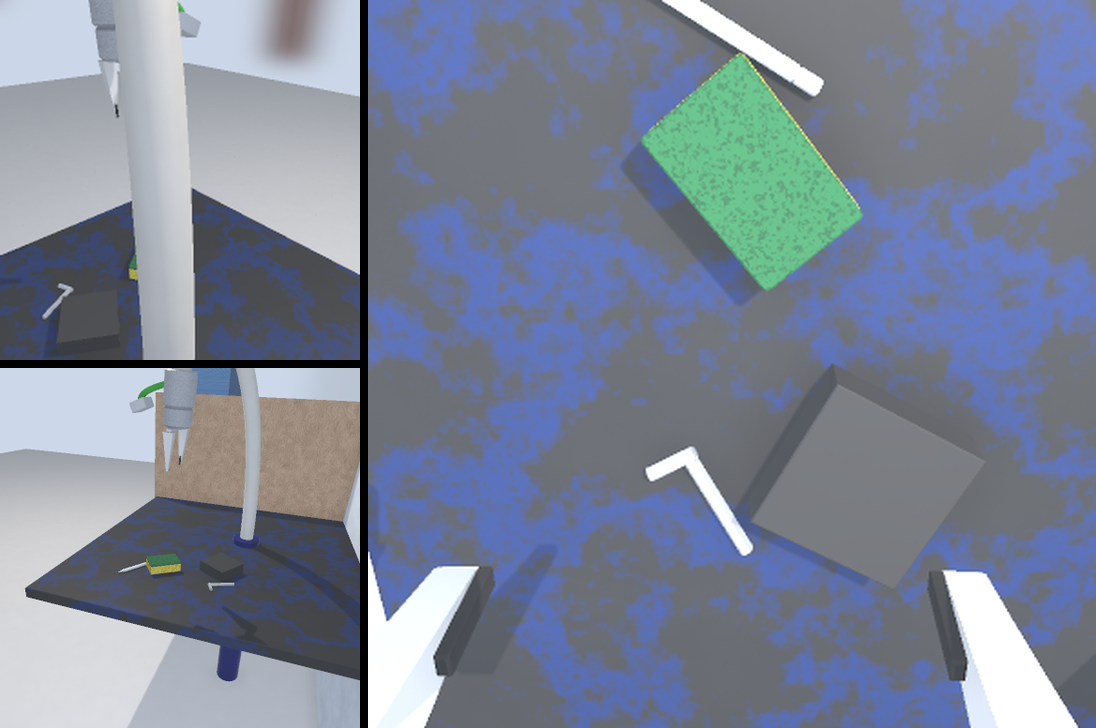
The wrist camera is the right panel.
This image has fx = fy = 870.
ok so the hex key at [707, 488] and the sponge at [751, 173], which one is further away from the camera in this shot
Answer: The hex key
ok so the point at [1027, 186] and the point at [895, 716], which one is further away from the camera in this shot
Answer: The point at [895, 716]
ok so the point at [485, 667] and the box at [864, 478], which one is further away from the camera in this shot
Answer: The point at [485, 667]
